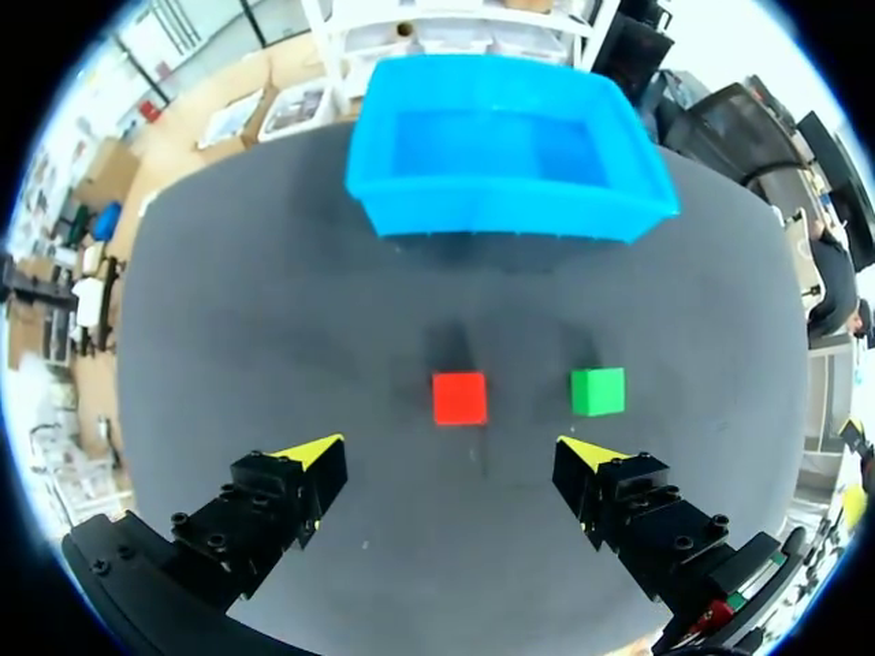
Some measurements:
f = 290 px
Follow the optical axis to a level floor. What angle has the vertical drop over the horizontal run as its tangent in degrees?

81 degrees

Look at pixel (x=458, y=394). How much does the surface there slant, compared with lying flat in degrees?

1 degree

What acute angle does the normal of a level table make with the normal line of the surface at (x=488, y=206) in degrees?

87 degrees

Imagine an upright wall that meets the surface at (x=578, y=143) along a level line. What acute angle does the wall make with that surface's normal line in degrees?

3 degrees

